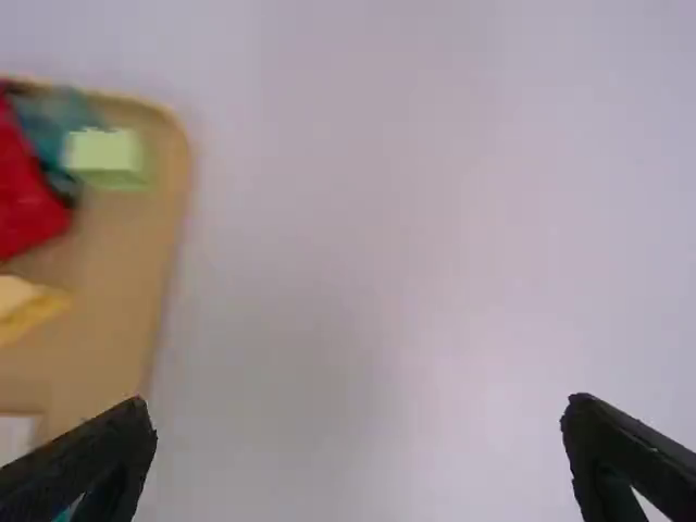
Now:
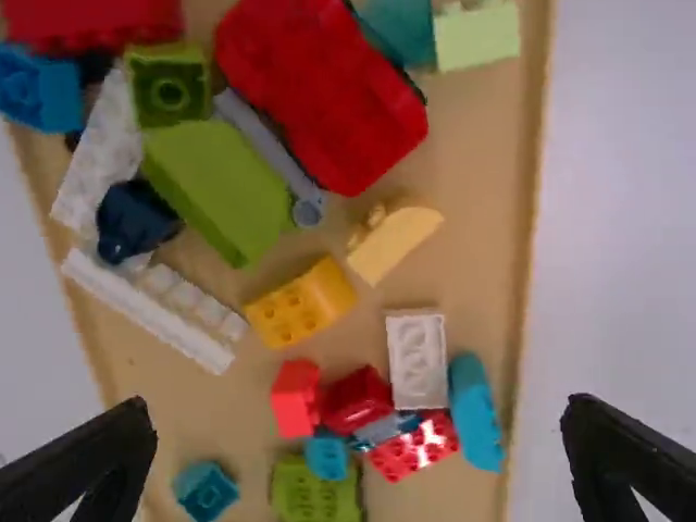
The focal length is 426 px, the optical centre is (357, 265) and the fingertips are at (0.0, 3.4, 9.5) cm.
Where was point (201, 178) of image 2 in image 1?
out of view
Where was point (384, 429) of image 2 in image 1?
out of view
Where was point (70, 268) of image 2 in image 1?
out of view
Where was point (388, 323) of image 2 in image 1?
out of view
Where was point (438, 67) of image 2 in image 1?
[72, 169]
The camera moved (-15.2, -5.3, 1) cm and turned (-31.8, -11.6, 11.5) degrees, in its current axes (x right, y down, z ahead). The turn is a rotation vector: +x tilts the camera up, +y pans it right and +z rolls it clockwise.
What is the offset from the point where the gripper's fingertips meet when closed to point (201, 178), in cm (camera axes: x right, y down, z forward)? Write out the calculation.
In image 1: out of view, so can't triangulate
Depth by eye: about 16.4 cm
Right of the camera = (x - centre x) * depth / focal length = (201 - 357) * 16.4 / 426 = -6.0 cm
Down from the camera = (y - centre y) * depth / focal length = (178 - 265) * 16.4 / 426 = -3.3 cm
Offset = (right, down, depth) - fingertips = (-6.0, -3.3, 16.4) - (0.0, 3.4, 9.5) = (-6.0, -6.7, 6.9) cm
Between the fingers? no
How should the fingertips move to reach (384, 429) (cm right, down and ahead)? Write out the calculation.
In image 1: out of view, so can't triangulate
Depth by eye: about 26.4 cm
Right of the camera = (x - centre x) * depth / focal length = (384 - 357) * 26.4 / 426 = 1.7 cm
Down from the camera = (y - centre y) * depth / focal length = (429 - 265) * 26.4 / 426 = 10.2 cm
Offset = (right, down, depth) - fingertips = (1.7, 10.2, 26.4) - (0.0, 3.4, 9.5) = (1.7, 6.8, 16.9) cm
Between the fingers? no
